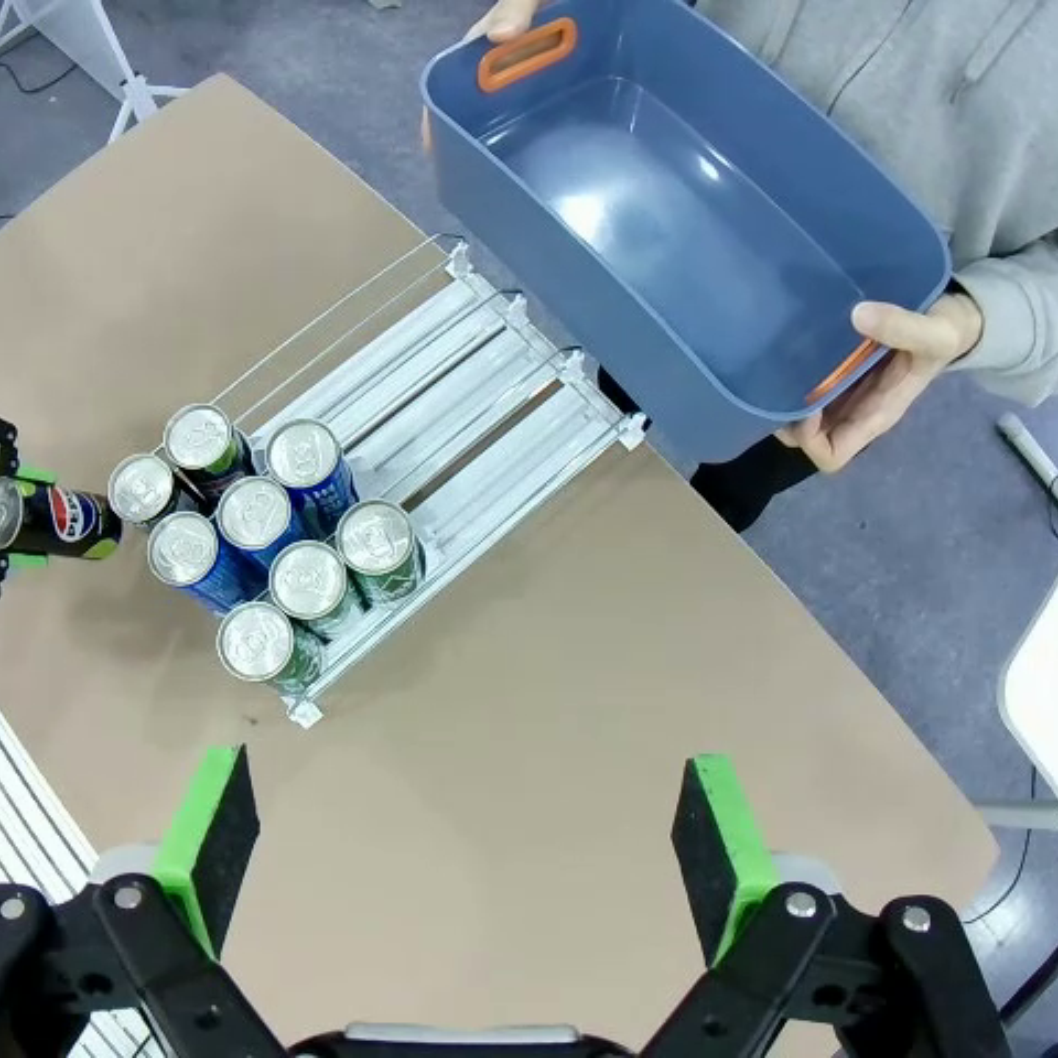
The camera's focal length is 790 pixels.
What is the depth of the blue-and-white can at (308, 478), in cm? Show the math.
Physical span ≈ 4.5 cm
Opposite edges: (289, 493), (341, 453)
Span in the image = √((341 − 289)² + (493 − 453)²) = 66 px
Distance from the camera = focal length × physical span ÷ span in the image = 790 × 4.5 ÷ 66 = 53.9 cm
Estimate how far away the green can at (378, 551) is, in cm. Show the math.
Physical span ≈ 4.7 cm
Opposite edges: (349, 566), (414, 534)
Span in the image = √((414 − 349)² + (566 − 534)²) = 72 px
Distance from the camera = focal length × physical span ÷ span in the image = 790 × 4.7 ÷ 72 = 51.6 cm
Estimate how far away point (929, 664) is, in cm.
154.6
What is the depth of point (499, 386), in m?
0.69
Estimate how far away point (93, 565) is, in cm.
66.1
